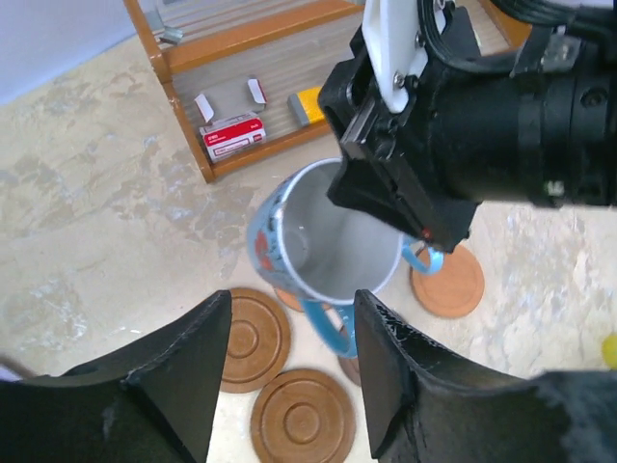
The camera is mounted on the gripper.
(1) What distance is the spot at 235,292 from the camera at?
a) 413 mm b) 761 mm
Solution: a) 413 mm
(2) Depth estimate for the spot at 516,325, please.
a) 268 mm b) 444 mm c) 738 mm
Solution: b) 444 mm
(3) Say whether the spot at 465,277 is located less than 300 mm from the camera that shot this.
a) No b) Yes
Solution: a) No
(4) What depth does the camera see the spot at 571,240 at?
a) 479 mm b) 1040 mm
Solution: a) 479 mm
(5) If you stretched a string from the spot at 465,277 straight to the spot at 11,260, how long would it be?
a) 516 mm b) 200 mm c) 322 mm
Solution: a) 516 mm
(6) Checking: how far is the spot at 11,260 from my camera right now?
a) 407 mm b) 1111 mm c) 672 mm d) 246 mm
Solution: a) 407 mm
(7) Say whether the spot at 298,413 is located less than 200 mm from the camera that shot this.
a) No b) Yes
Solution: a) No
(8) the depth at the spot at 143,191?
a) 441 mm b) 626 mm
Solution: a) 441 mm
